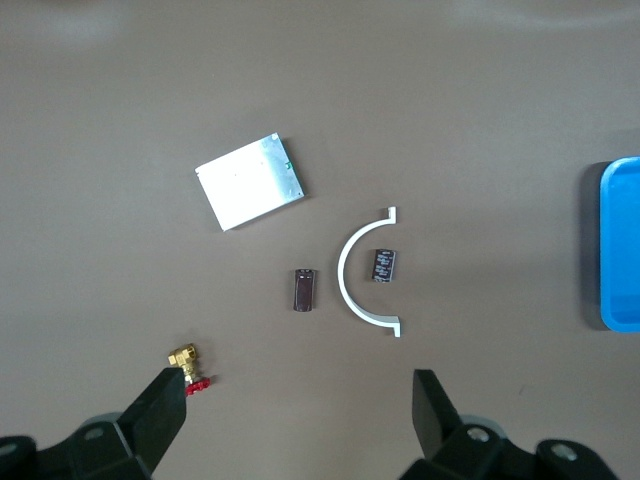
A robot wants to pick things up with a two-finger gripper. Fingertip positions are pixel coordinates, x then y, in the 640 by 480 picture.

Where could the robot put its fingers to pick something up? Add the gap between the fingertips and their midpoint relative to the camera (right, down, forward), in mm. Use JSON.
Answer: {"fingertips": [[366, 261], [397, 266]], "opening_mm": 48, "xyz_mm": [91, 30, 601]}

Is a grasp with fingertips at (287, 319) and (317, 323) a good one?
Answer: No

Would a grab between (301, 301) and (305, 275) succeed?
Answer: No

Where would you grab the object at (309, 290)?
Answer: [[289, 287], [320, 289]]

